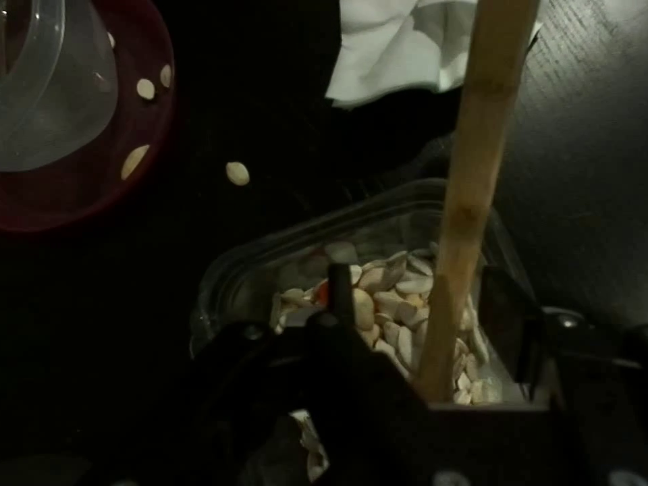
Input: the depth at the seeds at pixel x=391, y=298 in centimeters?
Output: 24.4 cm.
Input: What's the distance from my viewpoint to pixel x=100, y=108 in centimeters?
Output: 31.6 cm.
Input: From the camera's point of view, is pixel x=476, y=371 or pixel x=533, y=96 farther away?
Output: Pixel x=533, y=96.
